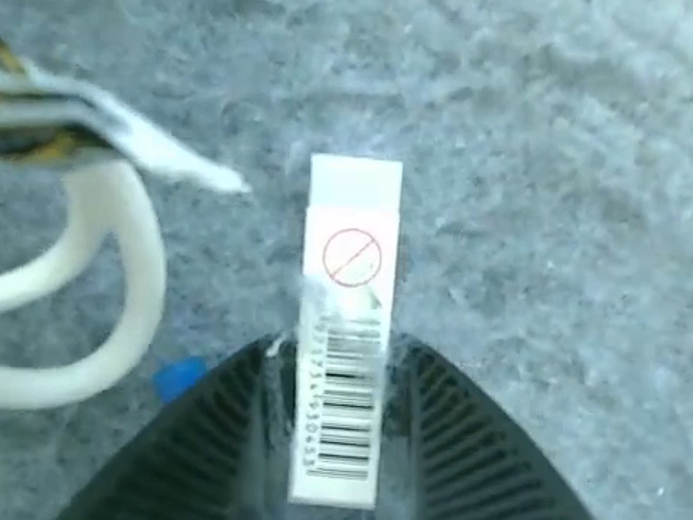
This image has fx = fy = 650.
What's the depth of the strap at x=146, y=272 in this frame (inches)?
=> 4.9 inches
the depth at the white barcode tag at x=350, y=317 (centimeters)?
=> 11.5 centimeters
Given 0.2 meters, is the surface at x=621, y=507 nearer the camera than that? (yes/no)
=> yes
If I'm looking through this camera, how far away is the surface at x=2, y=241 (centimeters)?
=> 12.8 centimeters
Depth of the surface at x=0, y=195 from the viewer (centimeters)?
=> 12.7 centimeters
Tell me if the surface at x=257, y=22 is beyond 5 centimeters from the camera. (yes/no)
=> yes
